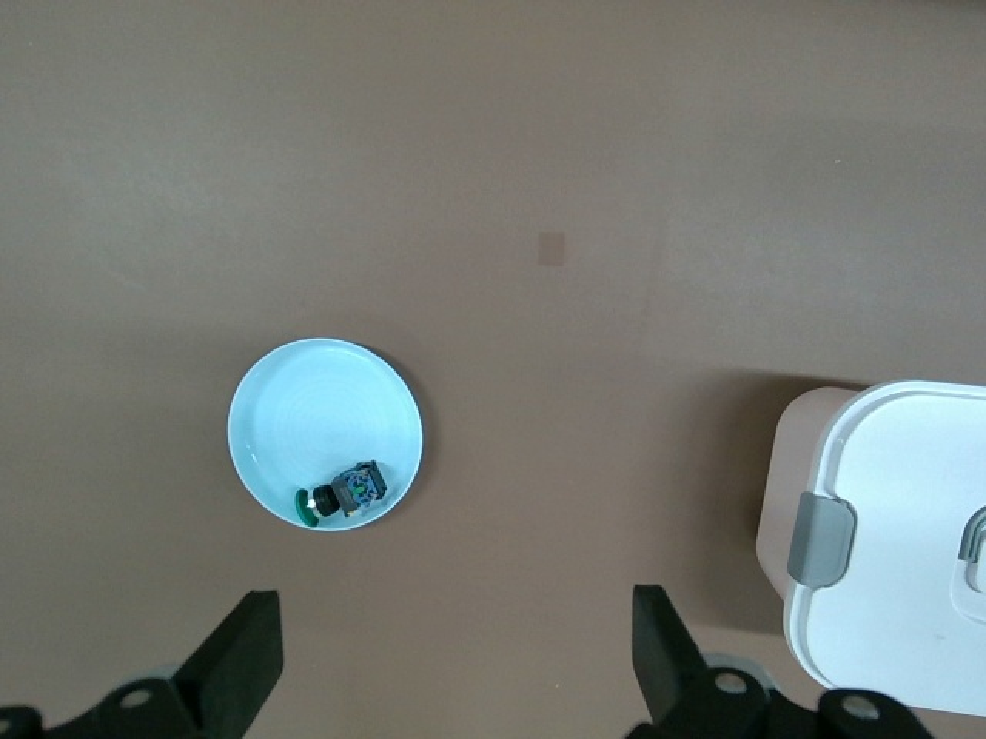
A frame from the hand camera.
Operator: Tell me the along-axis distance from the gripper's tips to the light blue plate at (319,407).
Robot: Still 0.408 m.
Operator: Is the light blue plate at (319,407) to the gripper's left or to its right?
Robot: Left.
